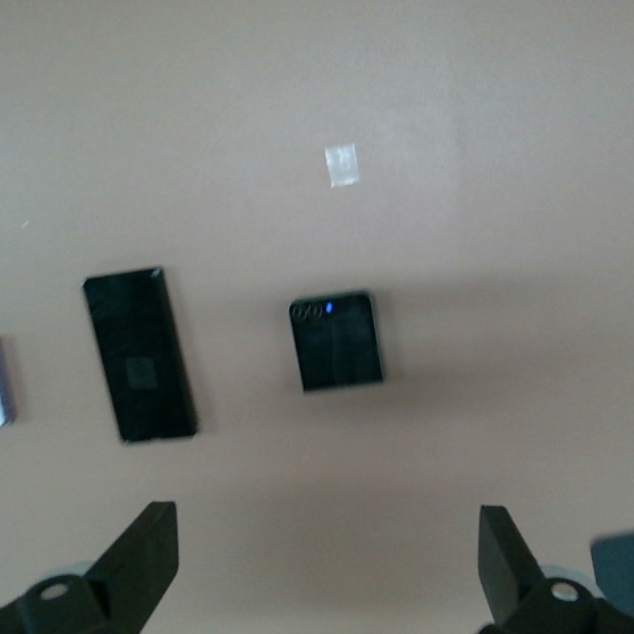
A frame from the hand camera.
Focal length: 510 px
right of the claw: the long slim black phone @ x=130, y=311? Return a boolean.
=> false
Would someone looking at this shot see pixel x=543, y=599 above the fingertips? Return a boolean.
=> false
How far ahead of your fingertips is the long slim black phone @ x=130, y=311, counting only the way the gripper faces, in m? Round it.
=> 0.28 meters
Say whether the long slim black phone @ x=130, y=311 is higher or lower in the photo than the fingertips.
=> higher
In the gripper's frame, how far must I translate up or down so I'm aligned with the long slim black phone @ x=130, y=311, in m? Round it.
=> up by 0.05 meters
